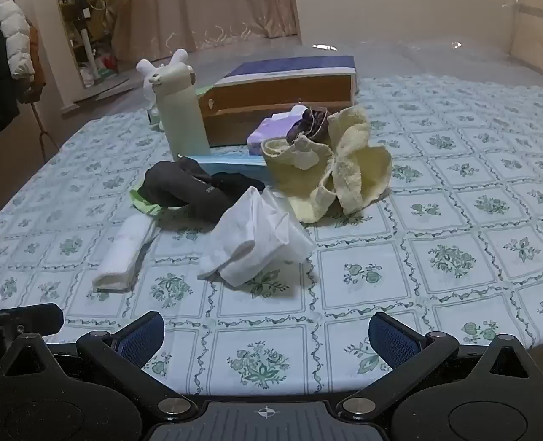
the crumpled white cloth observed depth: 28.1 centimeters
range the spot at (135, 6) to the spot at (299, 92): 205.1 centimeters
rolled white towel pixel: (124, 254)
